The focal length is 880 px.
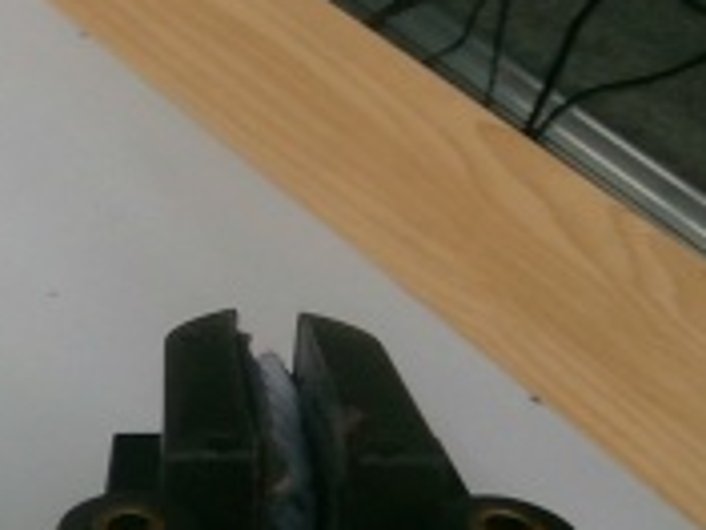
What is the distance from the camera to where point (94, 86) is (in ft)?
0.991

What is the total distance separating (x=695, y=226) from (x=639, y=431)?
3.171ft

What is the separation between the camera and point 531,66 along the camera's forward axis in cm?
130.9

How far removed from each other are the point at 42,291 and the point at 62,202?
0.034 meters

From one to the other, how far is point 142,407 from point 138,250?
0.054m

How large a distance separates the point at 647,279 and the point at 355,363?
0.785ft

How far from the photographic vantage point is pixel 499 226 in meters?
0.322

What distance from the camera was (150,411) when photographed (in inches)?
9.33

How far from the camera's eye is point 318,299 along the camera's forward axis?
0.881 ft

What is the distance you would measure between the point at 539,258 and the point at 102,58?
16.8 cm

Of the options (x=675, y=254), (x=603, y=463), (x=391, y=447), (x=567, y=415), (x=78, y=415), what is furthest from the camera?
(x=675, y=254)

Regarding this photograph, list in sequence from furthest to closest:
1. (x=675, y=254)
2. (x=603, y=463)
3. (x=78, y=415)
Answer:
(x=675, y=254), (x=603, y=463), (x=78, y=415)

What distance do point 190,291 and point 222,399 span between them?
17.8 centimetres

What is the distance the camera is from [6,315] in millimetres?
246

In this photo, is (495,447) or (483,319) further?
(483,319)

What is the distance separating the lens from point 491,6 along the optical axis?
4.490ft

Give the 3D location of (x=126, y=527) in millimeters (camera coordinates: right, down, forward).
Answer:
(-19, 22, 70)

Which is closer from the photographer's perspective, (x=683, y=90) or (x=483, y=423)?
(x=483, y=423)

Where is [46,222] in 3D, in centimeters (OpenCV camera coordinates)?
(-9.7, -1.4, 26.7)

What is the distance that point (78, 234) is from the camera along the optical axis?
26.6cm

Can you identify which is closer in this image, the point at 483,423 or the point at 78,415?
the point at 78,415

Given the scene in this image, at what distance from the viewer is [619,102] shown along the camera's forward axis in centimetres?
129.5

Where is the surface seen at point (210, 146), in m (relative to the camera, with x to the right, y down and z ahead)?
(-0.048, -0.040, 0.295)
